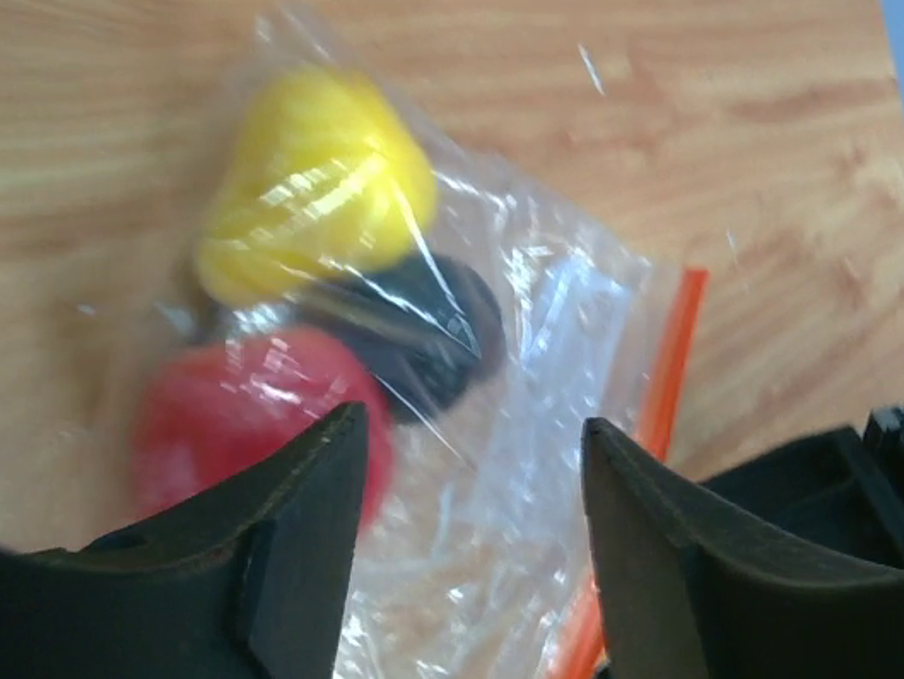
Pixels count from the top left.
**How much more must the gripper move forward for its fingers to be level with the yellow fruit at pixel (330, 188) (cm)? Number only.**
8.3

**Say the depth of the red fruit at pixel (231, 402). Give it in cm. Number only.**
17.8

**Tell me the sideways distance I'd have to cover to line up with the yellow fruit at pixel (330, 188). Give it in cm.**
left: 4.5

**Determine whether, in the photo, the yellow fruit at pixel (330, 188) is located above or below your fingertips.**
above

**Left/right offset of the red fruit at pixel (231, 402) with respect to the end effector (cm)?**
left: 6.5

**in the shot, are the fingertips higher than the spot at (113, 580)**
yes

